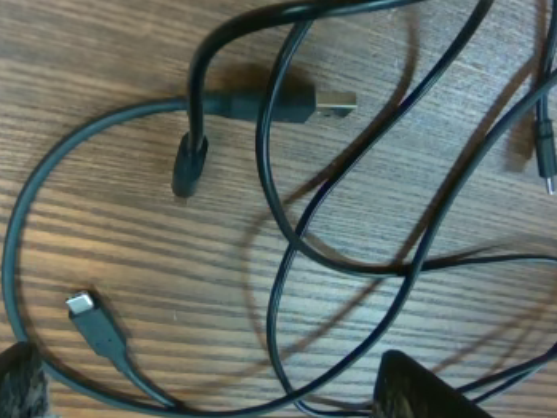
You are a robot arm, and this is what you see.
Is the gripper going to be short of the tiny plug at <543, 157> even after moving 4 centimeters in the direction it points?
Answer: yes
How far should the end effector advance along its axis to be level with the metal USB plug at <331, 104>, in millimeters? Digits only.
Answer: 90
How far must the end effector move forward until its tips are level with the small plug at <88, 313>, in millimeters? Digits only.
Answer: 71
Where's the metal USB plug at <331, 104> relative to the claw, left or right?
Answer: right
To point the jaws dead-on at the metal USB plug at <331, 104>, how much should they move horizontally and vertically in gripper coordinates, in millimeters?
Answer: right: 37 and up: 24
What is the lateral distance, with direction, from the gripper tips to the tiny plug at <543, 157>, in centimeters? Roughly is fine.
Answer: right: 12
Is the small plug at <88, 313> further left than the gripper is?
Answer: yes
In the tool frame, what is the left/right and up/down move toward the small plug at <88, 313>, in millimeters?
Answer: left: 43 and down: 45
